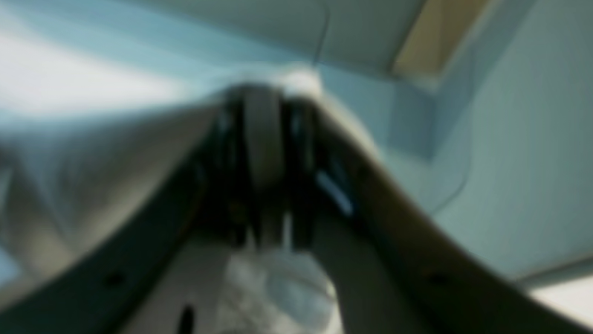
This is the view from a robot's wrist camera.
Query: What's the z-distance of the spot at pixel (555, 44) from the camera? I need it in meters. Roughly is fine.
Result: 0.33 meters
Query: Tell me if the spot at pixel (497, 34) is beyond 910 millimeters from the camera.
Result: no
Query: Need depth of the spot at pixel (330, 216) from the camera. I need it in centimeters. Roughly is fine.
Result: 9 centimeters
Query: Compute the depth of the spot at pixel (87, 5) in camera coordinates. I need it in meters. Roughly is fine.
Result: 0.53 meters
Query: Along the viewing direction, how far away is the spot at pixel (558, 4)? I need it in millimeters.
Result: 344 millimeters
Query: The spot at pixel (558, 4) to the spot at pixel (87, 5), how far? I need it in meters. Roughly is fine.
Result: 0.55 meters
